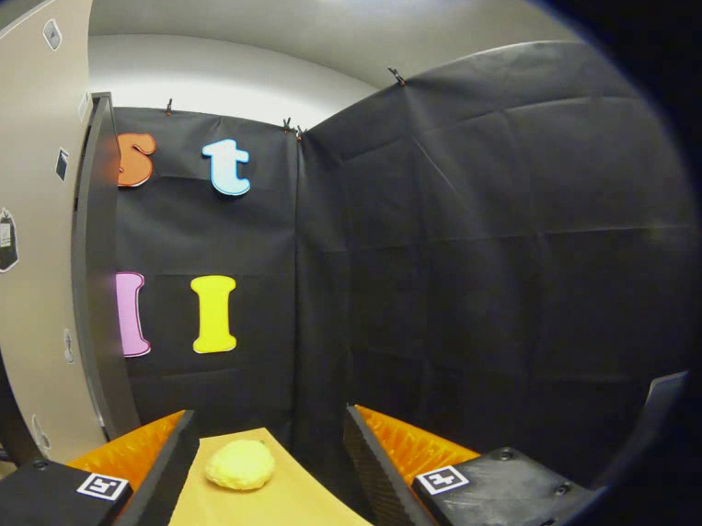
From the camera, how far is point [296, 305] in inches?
roughly 40.2 in

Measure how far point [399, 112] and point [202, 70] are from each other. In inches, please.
roughly 38.9 in

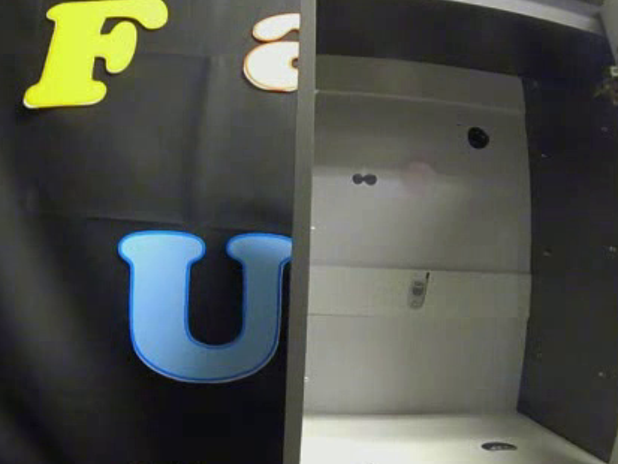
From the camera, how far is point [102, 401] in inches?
roughly 29.8 in

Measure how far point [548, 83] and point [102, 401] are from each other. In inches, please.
roughly 38.2 in

